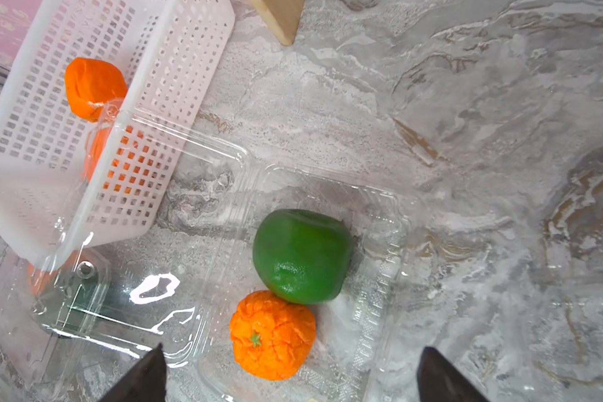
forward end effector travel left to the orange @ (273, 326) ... 91 millimeters
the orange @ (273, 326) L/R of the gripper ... left
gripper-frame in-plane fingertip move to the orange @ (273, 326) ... 10 millimeters left / 88 millimeters down
